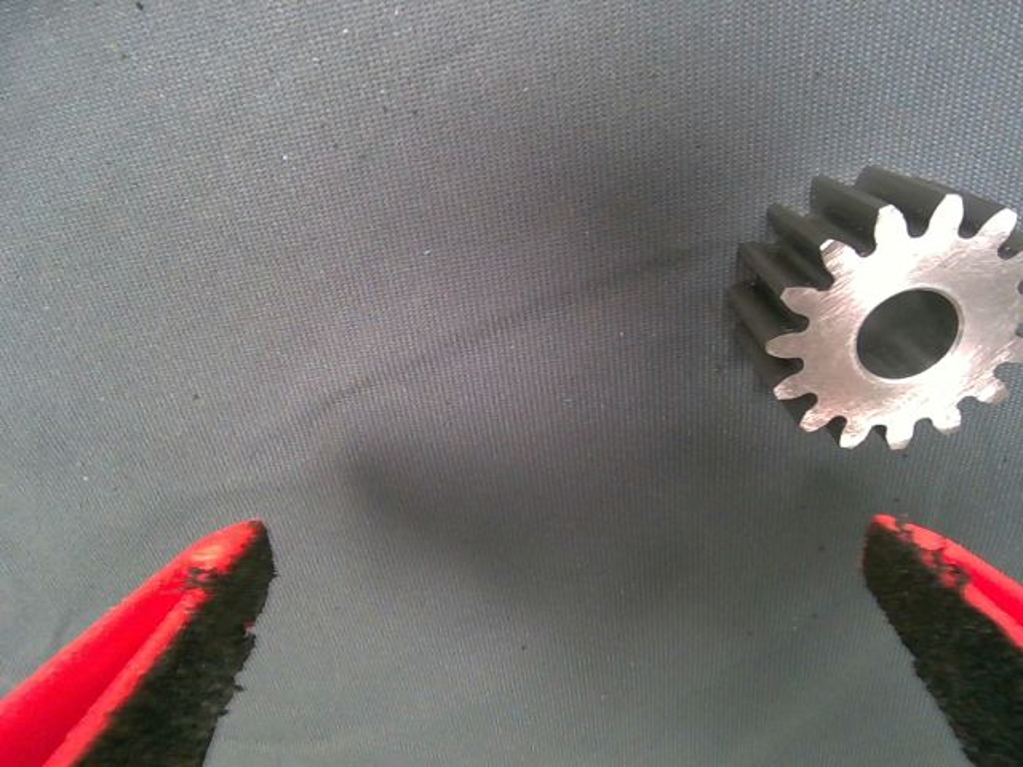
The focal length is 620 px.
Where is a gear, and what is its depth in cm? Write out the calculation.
Position in the image: (900, 331)
Edge pixels: (876, 168), (876, 427)
Span in the image = 427 − 168 = 259 px
Actual span ≈ 4.2 cm
Depth = focal length × actual span ÷ span in the image = 620 × 4.2 ÷ 259 = 10.1 cm
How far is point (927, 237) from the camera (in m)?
0.08
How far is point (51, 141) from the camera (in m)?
0.10
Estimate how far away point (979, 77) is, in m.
0.10
